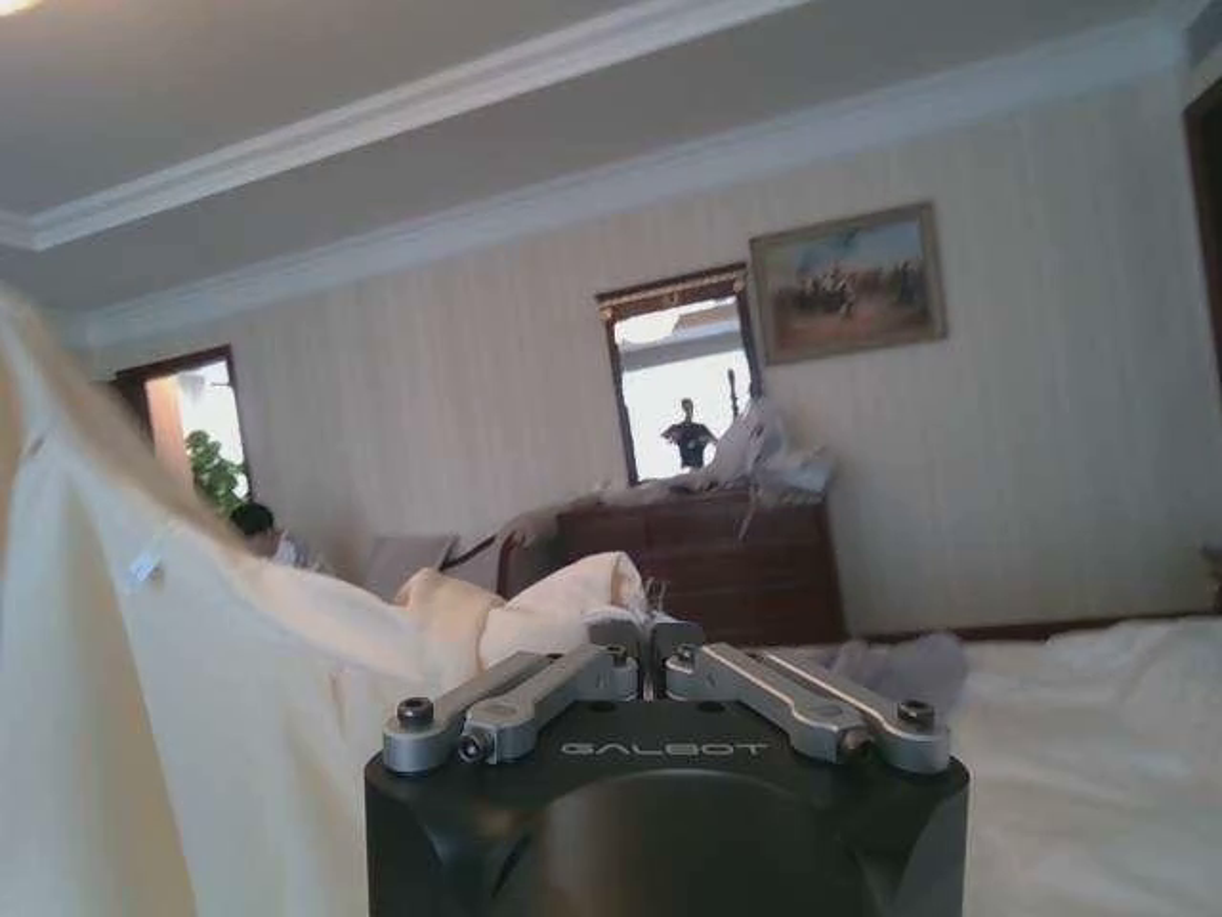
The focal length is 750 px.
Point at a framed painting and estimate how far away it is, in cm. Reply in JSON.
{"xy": [844, 285], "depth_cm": 339.9}
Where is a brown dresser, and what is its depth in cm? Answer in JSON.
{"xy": [707, 562], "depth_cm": 319.3}
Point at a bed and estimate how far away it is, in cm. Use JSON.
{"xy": [1089, 767], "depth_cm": 98.2}
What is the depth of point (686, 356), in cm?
360.1
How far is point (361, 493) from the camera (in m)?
4.263
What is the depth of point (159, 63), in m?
2.466
